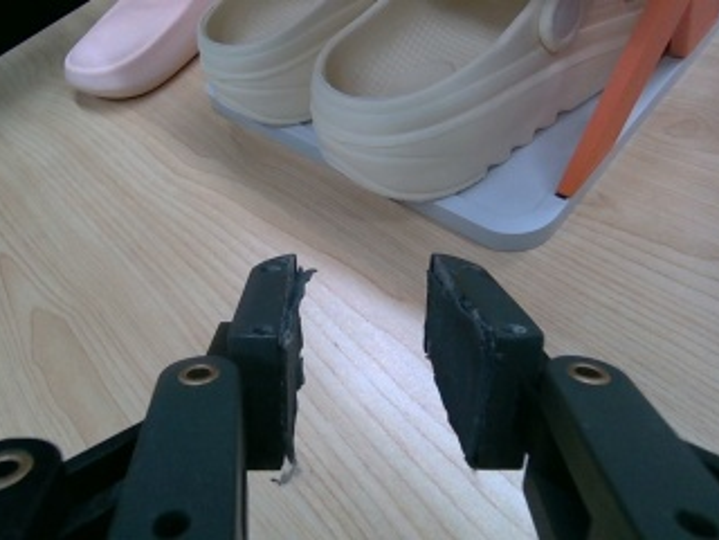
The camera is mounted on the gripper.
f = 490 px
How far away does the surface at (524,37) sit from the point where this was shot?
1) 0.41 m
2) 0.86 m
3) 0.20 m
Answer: 3)
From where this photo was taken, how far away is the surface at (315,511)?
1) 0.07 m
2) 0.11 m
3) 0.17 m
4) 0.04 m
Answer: 3)
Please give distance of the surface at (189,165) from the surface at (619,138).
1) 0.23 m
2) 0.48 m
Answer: 1)
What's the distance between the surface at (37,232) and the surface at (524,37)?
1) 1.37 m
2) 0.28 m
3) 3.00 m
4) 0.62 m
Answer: 2)
